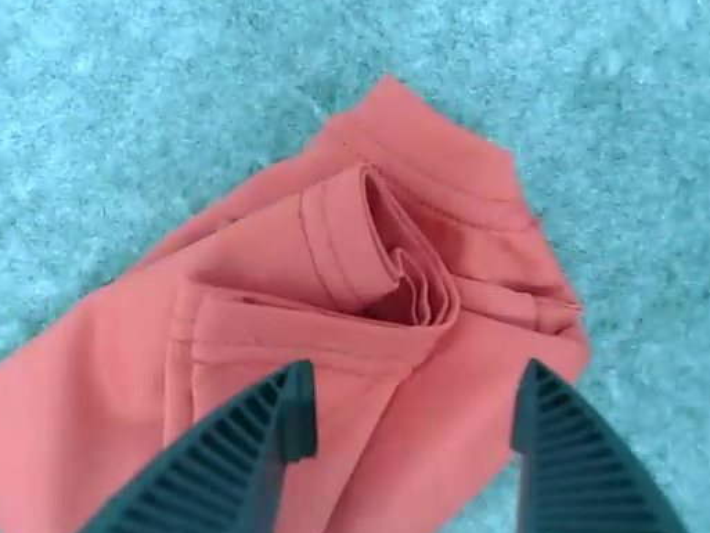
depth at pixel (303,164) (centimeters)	17.0
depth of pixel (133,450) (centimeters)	17.1
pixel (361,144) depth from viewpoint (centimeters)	17.0
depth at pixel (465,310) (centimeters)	16.9
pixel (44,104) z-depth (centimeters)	16.9
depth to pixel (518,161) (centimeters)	17.9
